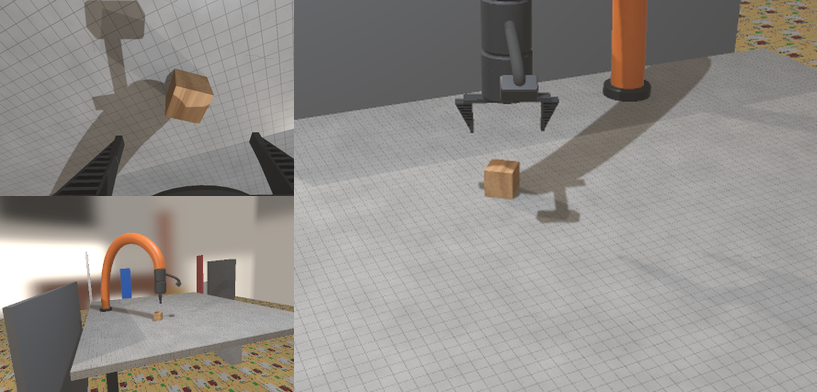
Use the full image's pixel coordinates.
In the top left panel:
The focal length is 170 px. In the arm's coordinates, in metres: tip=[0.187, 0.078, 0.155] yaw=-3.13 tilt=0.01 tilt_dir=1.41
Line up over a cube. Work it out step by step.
Cube: pixel (188, 96)
Going straight down, the gripper lands at: (181, 93)
Offset right in the image ≈ 0.007 m
Offset up in the image ≈ -0.004 m
Image right, in the arm's axes = (cos(yaw), sin(yaw)) = (cos(-3.13), sin(-3.13)) = (-1.000, -0.012)
Image up, in the arm's axes = (-sin(yaw), cos(yaw)) = (0.012, -1.000)
Move = offset right · image right + offset up · image up = 0.007 · (-1.000, -0.012) + (-0.004) · (0.012, -1.000) = (-0.007, 0.004) m
Target = tip + move = (0.187, 0.078) + (-0.007, 0.004) = (0.180, 0.082) m
Distance to move = √((-0.007)² + 0.004²) = 0.008 m
Already lined up (within 0.02 m)? 0.008 < 0.02, so yes
